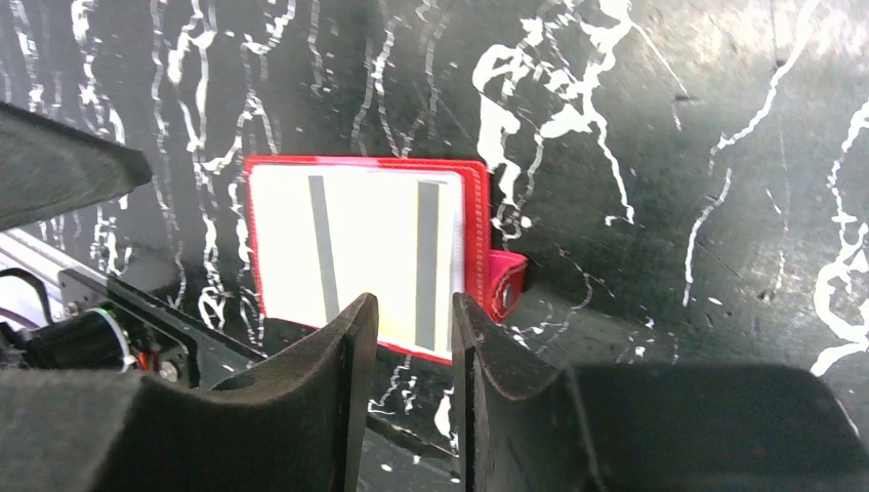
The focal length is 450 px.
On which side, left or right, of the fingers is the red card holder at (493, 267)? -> right
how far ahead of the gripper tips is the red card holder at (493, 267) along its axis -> 42 millimetres
